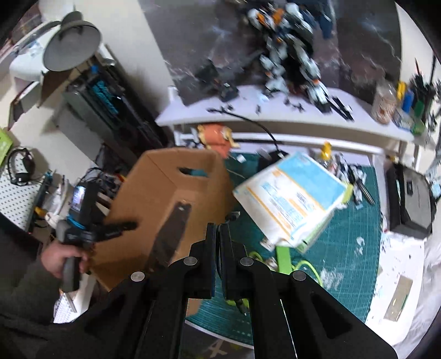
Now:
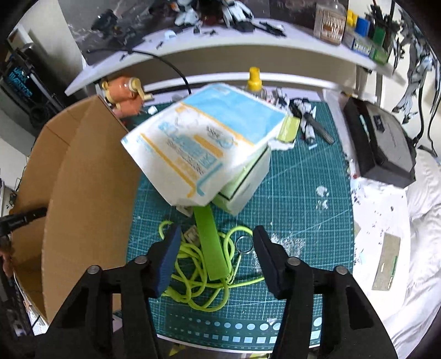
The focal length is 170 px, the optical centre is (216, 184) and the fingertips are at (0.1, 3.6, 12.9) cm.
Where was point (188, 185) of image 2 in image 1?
[285, 233]
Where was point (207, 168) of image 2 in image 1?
[297, 223]
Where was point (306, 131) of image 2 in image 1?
[356, 194]
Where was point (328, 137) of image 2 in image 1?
[371, 199]
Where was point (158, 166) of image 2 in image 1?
[263, 215]
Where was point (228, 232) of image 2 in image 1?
[296, 265]
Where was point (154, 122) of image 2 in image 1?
[258, 180]
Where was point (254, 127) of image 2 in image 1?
[326, 196]
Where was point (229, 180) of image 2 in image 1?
[309, 233]
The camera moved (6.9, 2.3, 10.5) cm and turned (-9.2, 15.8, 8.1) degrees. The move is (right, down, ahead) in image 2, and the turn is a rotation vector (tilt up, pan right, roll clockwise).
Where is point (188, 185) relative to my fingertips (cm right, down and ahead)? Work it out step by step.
Same point in image 1: (285, 233)
Lens distortion: too large to triangulate
Depth by eye ≈ 16.0 cm
Right of the camera = (x - centre x) × depth / focal length = (188 - 216) × 16.0 / 170 = -2.6 cm
Down from the camera = (y - centre y) × depth / focal length = (185 - 184) × 16.0 / 170 = 0.1 cm
From the fingertips = (right, down, depth) - fingertips = (-2.6, 0.1, 16.0) - (0.1, 3.6, 12.9) = (-2.7, -3.5, 3.1) cm
Between the fingers? no
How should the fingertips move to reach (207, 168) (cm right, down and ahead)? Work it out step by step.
Same point in image 1: (297, 223)
Lens distortion: too large to triangulate
Depth by eye ≈ 16.2 cm
Right of the camera = (x - centre x) × depth / focal length = (207 - 216) × 16.2 / 170 = -0.9 cm
Down from the camera = (y - centre y) × depth / focal length = (168 - 184) × 16.2 / 170 = -1.5 cm
From the fingertips = (right, down, depth) - fingertips = (-0.9, -1.5, 16.2) - (0.1, 3.6, 12.9) = (-1.0, -5.1, 3.3) cm
Between the fingers? no
